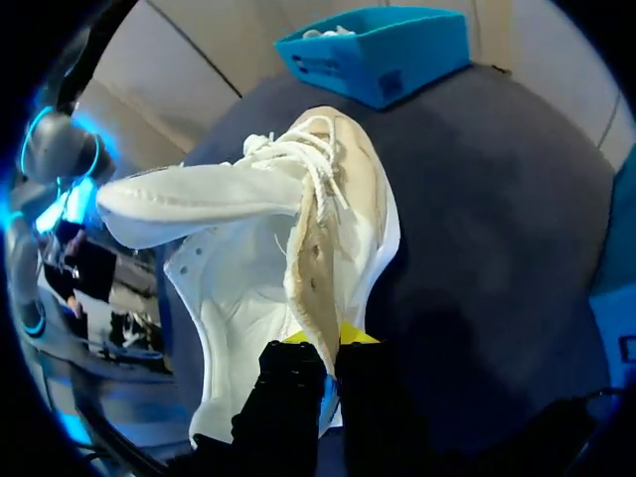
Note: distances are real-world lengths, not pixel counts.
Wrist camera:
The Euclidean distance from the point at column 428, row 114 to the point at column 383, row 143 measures 98 mm.
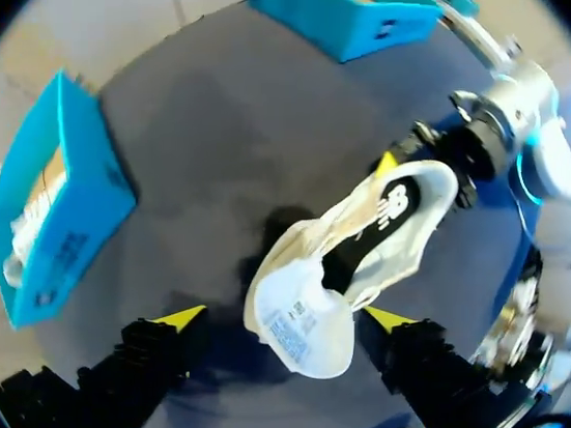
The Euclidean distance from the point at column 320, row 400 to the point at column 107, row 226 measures 422 mm.
